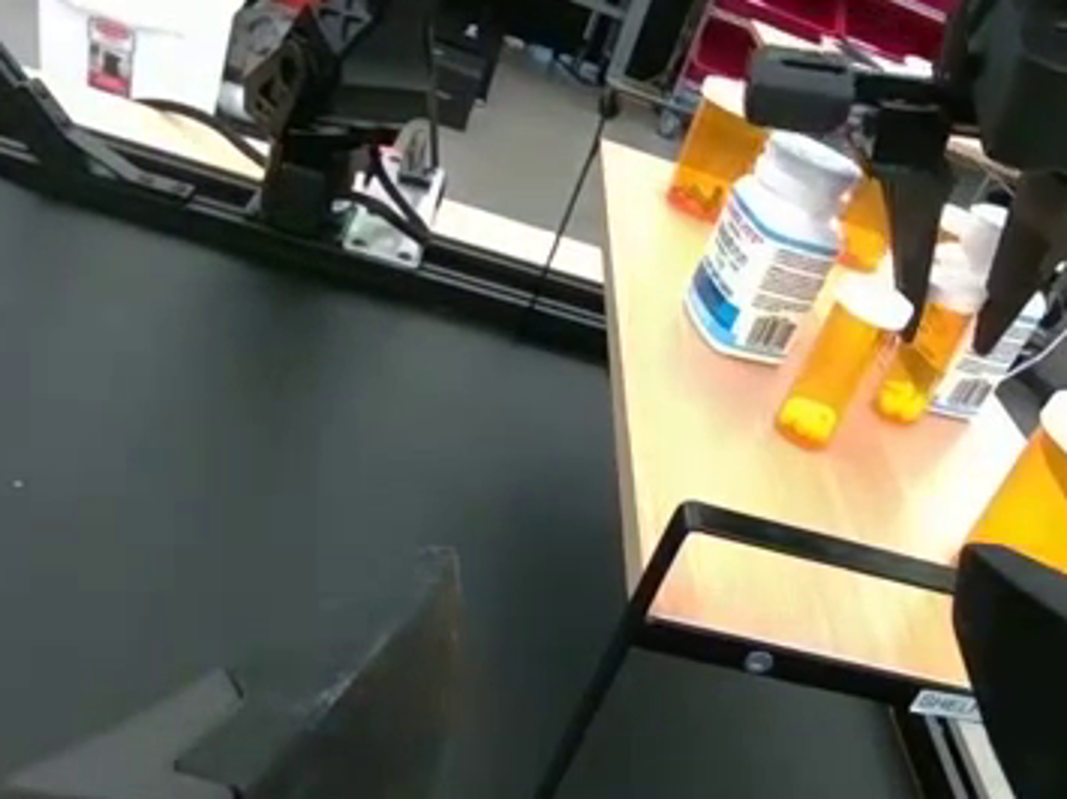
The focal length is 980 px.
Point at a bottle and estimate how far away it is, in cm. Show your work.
Location: (870, 310)
Edge pixels: (787, 438), (887, 277)
Span in pixels = sqrt((887 - 787)^2 + (438 - 277)^2) = 190 px
Physical span: about 6.8 cm
Depth = focal length * physical span / span in pixels = 980 * 6.8 / 190 = 35.1 cm
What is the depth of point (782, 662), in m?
0.26
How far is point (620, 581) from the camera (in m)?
0.49
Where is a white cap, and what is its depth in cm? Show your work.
Location: (804, 172)
Edge pixels: (766, 150), (845, 194)
Span in pixels = sqrt((845 - 766)^2 + (194 - 150)^2) = 90 px
Physical span: about 3.6 cm
Depth = focal length * physical span / span in pixels = 980 * 3.6 / 90 = 39.2 cm
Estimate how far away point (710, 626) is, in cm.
25.5
